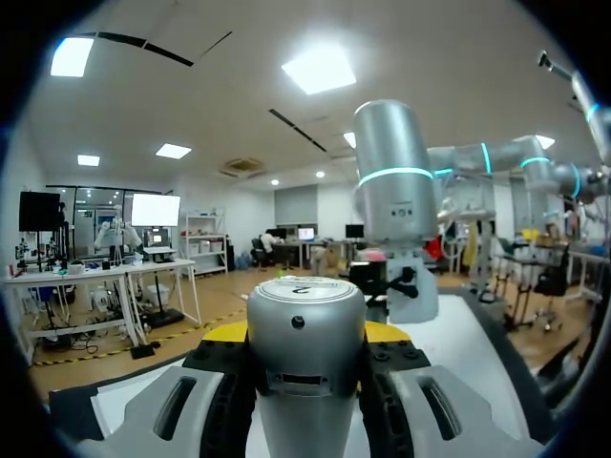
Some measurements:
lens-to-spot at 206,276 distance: 423 cm
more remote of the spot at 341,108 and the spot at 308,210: The spot at 308,210
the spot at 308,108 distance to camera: 231 cm
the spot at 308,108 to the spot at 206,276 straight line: 405 cm
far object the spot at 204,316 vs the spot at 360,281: The spot at 204,316
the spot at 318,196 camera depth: 545 cm
